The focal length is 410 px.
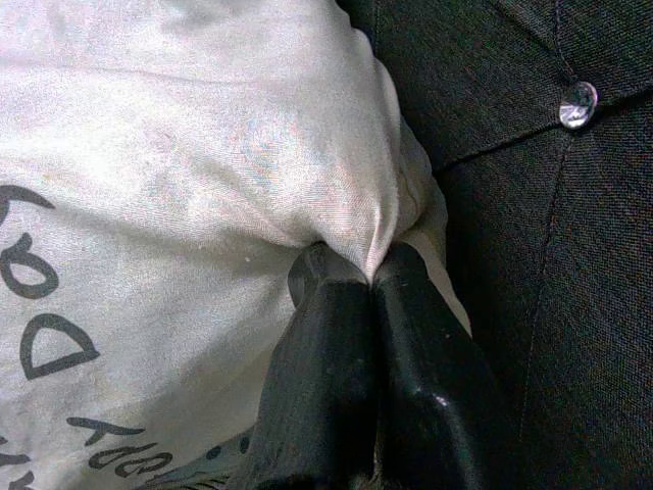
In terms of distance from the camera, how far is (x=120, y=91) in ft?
0.353

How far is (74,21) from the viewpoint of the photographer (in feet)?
0.431

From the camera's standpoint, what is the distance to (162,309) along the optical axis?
0.106 metres

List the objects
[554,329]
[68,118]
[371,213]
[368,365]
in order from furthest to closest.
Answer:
[554,329] > [68,118] > [371,213] > [368,365]

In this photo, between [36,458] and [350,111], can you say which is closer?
[350,111]

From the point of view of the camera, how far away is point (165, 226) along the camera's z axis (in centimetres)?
9.8

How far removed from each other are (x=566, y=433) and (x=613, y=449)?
25mm

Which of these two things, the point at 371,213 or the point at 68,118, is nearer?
the point at 371,213

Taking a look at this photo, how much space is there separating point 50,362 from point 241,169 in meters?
0.074

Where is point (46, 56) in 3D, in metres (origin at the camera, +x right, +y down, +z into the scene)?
(-0.083, -0.055, 0.124)

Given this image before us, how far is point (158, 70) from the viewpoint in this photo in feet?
0.413

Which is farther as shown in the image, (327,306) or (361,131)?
(361,131)

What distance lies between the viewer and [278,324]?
4.36 inches

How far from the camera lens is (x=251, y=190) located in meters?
0.094

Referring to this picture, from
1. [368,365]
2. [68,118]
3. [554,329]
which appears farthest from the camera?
[554,329]

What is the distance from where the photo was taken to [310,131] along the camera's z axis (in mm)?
91

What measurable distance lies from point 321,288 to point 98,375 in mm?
75

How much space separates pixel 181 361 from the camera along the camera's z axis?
0.363 ft

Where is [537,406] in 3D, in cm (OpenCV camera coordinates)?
(11.4, 9.0, 22.7)

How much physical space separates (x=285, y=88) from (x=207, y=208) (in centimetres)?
3.4

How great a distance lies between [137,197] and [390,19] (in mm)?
293

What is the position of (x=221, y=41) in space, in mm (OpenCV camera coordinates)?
(-32, -61, 127)

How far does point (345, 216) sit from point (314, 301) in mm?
21
